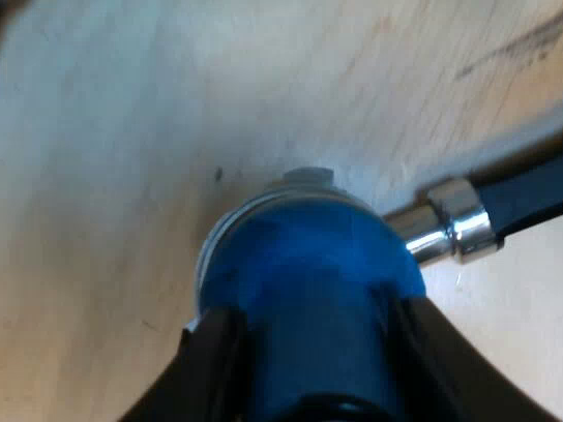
Operator: Work out whether point x=344, y=228 or point x=210, y=410 is the more distant one.
Robot: Point x=344, y=228.
Operator: Find the distance between point x=514, y=413 and the camera.
Robot: 7.7 centimetres.
Operator: For point x=269, y=307 and point x=480, y=77, whose distance to the camera is larger?
Robot: Point x=480, y=77.
Operator: Camera distance of point x=485, y=380?
Robot: 8.5 centimetres.
Operator: How far is point x=140, y=200 from point x=344, y=228?
Robot: 9.8 centimetres.
Operator: Report the depth value at point x=140, y=200.
Robot: 20.4 centimetres.
